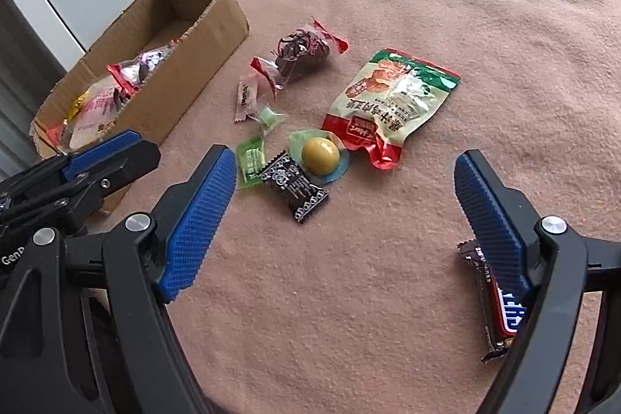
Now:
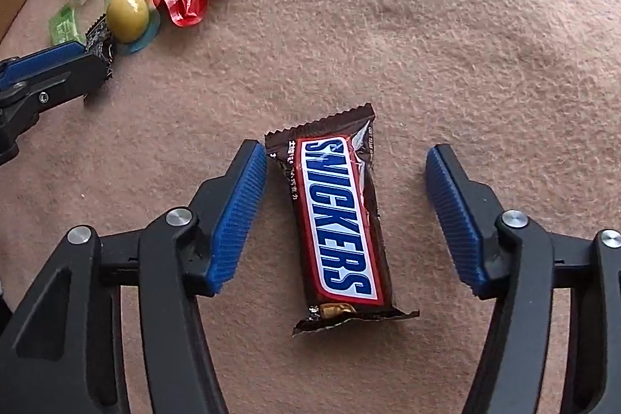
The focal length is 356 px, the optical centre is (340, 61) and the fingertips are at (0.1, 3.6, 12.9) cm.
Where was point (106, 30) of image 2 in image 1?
[303, 164]
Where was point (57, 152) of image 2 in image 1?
[260, 259]
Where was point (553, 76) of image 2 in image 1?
out of view
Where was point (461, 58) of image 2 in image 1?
[574, 185]
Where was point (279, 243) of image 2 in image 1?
[467, 311]
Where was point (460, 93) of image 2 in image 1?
[575, 208]
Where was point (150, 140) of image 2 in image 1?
[362, 252]
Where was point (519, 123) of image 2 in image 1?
[610, 223]
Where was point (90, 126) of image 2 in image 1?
[297, 240]
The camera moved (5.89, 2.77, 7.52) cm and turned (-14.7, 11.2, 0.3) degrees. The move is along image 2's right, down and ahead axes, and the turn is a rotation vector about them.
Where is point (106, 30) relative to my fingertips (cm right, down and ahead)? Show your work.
In image 1: (303, 164)
Lens distortion: too large to triangulate
Depth ≈ 16.8 cm
Right of the camera ≈ -13.2 cm
Down from the camera ≈ -1.8 cm
Offset = (right, down, depth) − fingertips = (-13.2, -1.8, 16.8) − (0.1, 3.6, 12.9) = (-13.3, -5.4, 3.9) cm
Between the fingers? no
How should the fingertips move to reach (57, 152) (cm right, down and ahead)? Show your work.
In image 1: (260, 259)
Lens distortion: too large to triangulate
Depth ≈ 14.1 cm
Right of the camera ≈ -15.2 cm
Down from the camera ≈ 4.9 cm
Offset = (right, down, depth) − fingertips = (-15.2, 4.9, 14.1) − (0.1, 3.6, 12.9) = (-15.3, 1.3, 1.2) cm
Between the fingers? no
